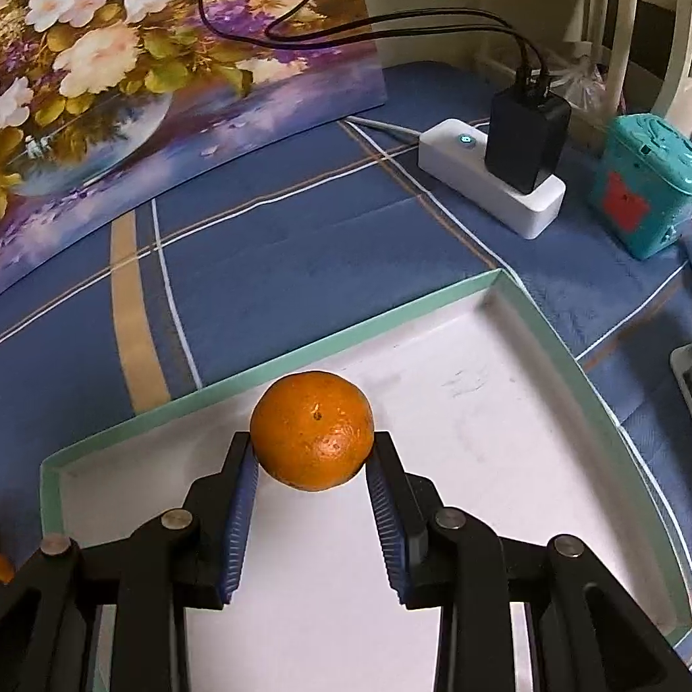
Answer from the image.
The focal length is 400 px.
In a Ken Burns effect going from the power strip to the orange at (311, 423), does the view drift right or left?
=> left
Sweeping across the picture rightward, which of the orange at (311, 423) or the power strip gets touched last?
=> the power strip
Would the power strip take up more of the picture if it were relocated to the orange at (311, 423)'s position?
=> yes
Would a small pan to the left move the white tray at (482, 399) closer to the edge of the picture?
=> yes
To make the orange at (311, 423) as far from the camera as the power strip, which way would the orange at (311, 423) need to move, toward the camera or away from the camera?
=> away from the camera
